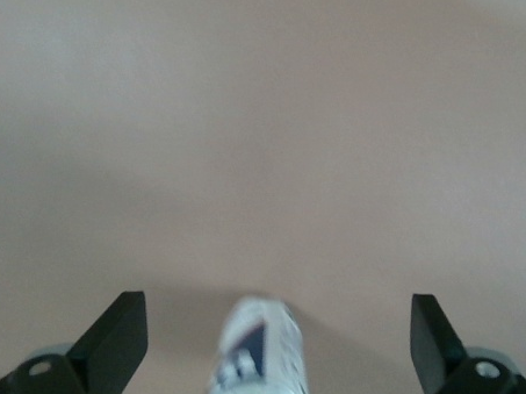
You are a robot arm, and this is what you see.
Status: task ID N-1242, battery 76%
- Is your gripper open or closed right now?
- Open
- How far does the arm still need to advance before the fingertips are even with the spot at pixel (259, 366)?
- About 15.9 cm.
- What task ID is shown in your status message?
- The task ID is N-1242.
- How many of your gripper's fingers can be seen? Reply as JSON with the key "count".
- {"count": 2}
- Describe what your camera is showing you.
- A plain beige-grey surface with soft shadows fills most of the view. At the bottom, a blurry white object with a dark blue patch sits between two black gripper fingers.
